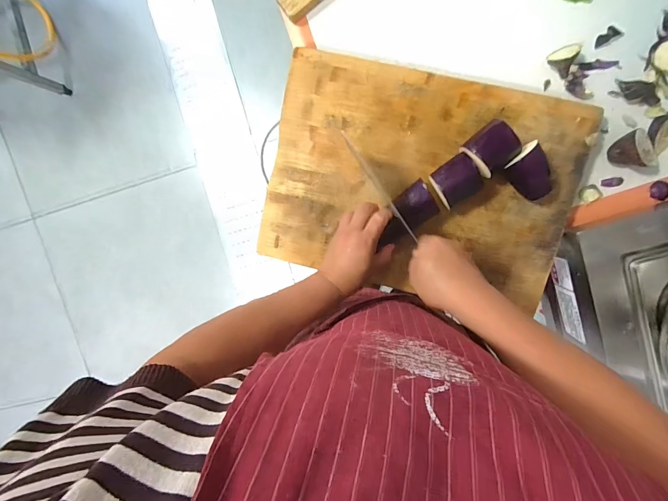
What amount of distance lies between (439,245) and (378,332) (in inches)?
6.56

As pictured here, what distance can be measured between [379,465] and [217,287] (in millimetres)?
1410

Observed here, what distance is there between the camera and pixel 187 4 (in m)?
1.389

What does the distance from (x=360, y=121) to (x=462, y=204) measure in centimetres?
20.1

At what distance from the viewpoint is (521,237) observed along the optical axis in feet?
1.696

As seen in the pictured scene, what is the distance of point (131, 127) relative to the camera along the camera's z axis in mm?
1494

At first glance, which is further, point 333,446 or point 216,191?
point 216,191

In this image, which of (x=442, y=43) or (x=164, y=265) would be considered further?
(x=164, y=265)

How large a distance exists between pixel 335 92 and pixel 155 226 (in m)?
1.309

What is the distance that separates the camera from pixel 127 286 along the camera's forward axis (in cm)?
156.9

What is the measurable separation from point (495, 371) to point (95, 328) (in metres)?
1.813

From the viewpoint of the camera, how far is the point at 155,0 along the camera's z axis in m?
1.424

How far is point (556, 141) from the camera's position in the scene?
490 mm

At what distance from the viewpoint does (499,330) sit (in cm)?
33.0

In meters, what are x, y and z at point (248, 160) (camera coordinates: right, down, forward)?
(-0.346, -0.366, 1.391)

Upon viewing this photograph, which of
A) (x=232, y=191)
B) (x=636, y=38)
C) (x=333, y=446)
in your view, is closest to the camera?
(x=333, y=446)

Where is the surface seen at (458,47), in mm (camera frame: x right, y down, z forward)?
(196, -321, 540)

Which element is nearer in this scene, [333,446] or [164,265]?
[333,446]

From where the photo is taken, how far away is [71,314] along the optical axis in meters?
1.701

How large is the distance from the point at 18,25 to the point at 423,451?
2019 millimetres

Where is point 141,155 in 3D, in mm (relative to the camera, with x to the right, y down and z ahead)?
(-840, -414, 1496)

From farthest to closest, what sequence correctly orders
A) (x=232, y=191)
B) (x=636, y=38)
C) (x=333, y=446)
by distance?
(x=232, y=191)
(x=636, y=38)
(x=333, y=446)

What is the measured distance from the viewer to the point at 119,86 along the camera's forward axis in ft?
4.822
